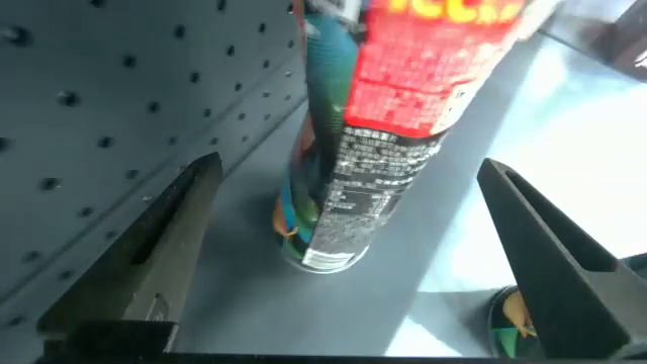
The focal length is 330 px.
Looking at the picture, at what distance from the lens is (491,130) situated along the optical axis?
0.302m

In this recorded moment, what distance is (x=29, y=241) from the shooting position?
12.6 cm

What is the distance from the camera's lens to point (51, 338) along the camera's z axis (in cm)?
6.2

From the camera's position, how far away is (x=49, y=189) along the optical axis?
0.399 ft

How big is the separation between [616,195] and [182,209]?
1.134 ft

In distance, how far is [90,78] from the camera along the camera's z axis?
112 millimetres

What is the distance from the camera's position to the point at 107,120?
12.7 cm

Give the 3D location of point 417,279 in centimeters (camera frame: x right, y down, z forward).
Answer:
(6.1, 6.3, 22.0)

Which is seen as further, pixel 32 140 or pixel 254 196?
pixel 254 196

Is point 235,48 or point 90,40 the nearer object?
point 90,40

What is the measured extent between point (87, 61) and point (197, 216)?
0.208ft

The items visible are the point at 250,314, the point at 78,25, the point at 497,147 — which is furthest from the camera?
the point at 497,147

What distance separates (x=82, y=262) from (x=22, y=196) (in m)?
0.055

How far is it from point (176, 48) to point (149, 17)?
1.8 cm

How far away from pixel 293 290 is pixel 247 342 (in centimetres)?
3.9

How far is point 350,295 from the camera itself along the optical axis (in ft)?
0.685

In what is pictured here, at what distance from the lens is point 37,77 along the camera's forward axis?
98mm

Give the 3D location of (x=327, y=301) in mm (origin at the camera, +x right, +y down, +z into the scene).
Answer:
(2, 72, 205)

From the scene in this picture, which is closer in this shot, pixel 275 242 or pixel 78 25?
pixel 78 25

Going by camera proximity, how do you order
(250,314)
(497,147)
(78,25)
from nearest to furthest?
(78,25) < (250,314) < (497,147)

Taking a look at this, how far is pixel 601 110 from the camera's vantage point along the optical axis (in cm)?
34.5

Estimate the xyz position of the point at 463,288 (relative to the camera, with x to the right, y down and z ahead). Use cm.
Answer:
(9.3, 6.9, 22.1)

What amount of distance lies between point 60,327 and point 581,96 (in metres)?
0.451
